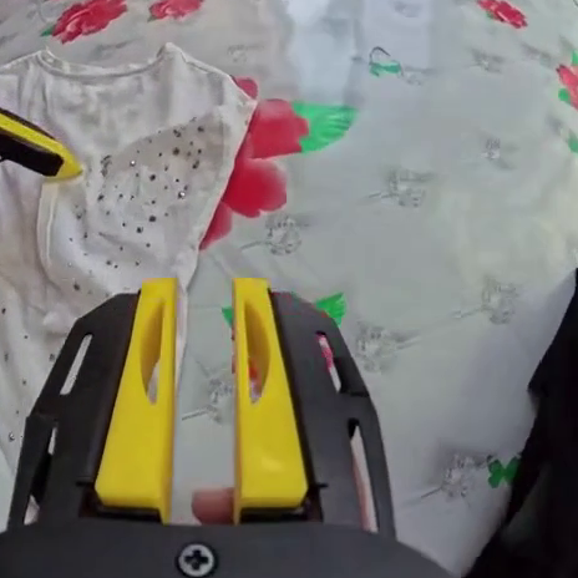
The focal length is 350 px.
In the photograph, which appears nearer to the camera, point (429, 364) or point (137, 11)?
point (429, 364)

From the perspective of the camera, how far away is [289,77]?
1.242ft

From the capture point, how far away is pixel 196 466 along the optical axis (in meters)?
0.273

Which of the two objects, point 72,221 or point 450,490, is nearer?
point 450,490

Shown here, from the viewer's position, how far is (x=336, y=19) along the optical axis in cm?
40.8

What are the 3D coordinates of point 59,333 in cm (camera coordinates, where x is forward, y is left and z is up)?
(29.9, 23.0, -4.6)

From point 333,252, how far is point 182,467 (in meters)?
0.234

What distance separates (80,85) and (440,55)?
49.3 cm

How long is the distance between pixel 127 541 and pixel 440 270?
327mm

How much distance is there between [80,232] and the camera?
1.062ft

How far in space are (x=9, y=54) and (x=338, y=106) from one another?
24.40 inches

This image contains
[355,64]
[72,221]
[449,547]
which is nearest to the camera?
[449,547]

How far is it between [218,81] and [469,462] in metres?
0.472

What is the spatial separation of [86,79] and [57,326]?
1.177ft

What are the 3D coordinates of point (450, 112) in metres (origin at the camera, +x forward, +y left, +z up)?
(0.366, -0.197, 0.195)

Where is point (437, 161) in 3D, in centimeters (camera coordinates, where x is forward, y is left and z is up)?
(34.9, -16.2, 12.9)

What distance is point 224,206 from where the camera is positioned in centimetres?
33.5

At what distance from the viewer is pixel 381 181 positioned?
1.122 feet

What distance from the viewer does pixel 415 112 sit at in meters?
0.365

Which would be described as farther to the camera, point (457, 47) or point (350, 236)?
point (457, 47)

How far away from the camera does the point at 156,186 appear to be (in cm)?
32.7

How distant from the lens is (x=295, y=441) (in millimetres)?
71

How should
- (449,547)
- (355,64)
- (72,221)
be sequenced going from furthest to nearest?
(355,64) → (72,221) → (449,547)
